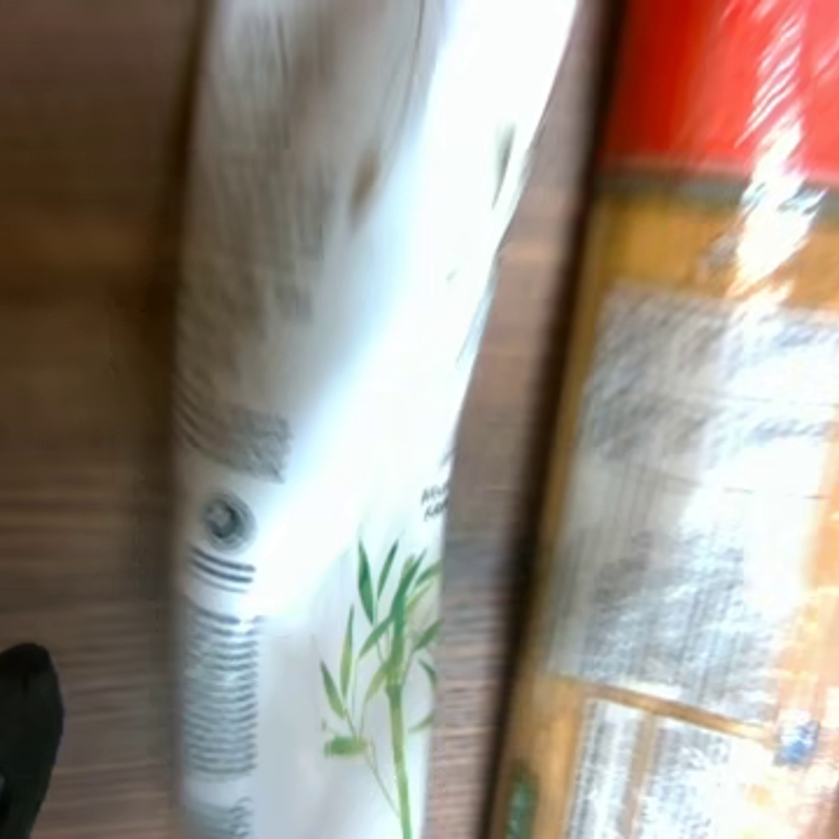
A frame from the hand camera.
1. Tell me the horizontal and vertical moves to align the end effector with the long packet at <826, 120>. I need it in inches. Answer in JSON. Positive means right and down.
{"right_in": 2.4, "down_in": -2.5}
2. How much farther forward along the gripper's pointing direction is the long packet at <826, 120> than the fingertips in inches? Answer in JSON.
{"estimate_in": 2.2}
